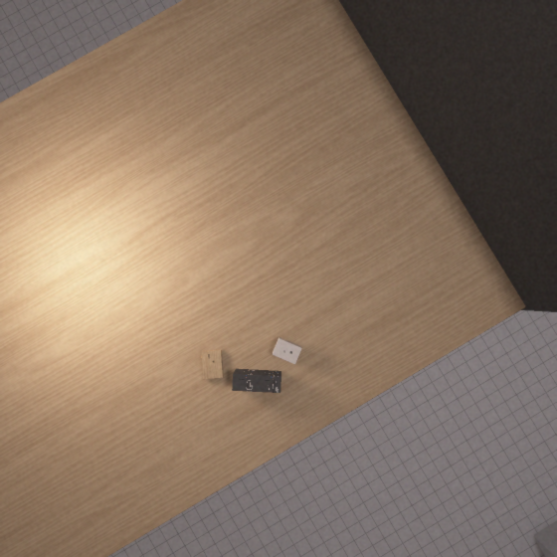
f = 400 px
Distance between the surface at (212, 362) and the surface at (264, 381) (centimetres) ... 14.8 cm
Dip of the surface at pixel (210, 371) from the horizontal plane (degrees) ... 0°
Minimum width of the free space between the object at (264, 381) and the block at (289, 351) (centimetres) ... 3.5 cm
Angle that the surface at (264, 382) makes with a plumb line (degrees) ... 90°
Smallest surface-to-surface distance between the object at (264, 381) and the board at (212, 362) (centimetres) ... 3.0 cm
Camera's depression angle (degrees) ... 88°
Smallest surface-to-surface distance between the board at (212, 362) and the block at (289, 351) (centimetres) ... 13.0 cm
